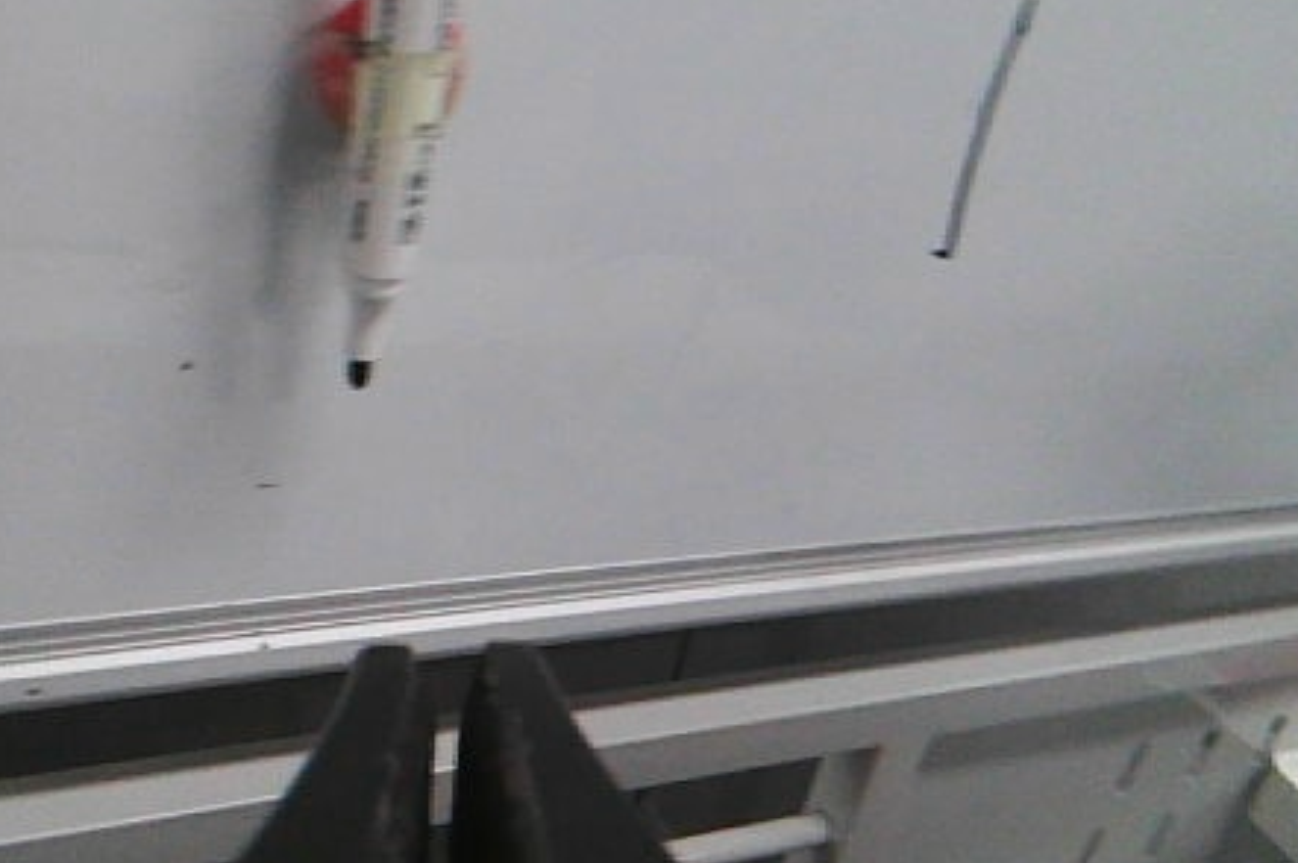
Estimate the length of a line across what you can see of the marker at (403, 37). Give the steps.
Real size ≈ 1.5 cm
Edge pixels: (370, 33), (457, 44)
Size in pixels = √((457 − 370)² + (44 − 33)²) = 88 px
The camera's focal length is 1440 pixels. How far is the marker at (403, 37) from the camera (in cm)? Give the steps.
Distance = focal length × real size ÷ size in pixels = 1440 × 1.5 ÷ 88 = 24.5 cm
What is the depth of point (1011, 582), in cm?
42.8
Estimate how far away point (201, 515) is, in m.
0.301
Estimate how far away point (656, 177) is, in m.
0.310
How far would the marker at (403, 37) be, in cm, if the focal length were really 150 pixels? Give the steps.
Distance = focal length × real size ÷ size in pixels = 150 × 1.5 ÷ 88 = 2.6 cm
